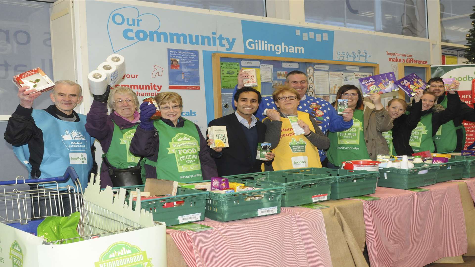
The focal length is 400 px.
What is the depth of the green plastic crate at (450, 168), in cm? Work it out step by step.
Edges: (437, 170), (463, 170)
Physical span ≈ 21.6 cm
Span in pixels = 463 - 437 = 26 px
Depth = focal length * physical span / span in pixels = 400 * 21.6 / 26 = 332.3 cm
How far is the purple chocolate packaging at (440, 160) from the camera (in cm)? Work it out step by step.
Edges: (432, 160), (448, 160)
Physical span ≈ 13.5 cm
Span in pixels = 448 - 432 = 16 px
Depth = focal length * physical span / span in pixels = 400 * 13.5 / 16 = 337.5 cm
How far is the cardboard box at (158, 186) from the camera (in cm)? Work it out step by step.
Edges: (144, 186), (177, 189)
Physical span ≈ 18.9 cm
Span in pixels = sqrt((177 - 144)^2 + (189 - 186)^2) = 33 px
Depth = focal length * physical span / span in pixels = 400 * 18.9 / 33 = 229.1 cm
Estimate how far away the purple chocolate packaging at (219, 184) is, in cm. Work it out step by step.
Edges: (210, 183), (228, 183)
Physical span ≈ 10.7 cm
Span in pixels = 228 - 210 = 18 px
Depth = focal length * physical span / span in pixels = 400 * 10.7 / 18 = 237.8 cm
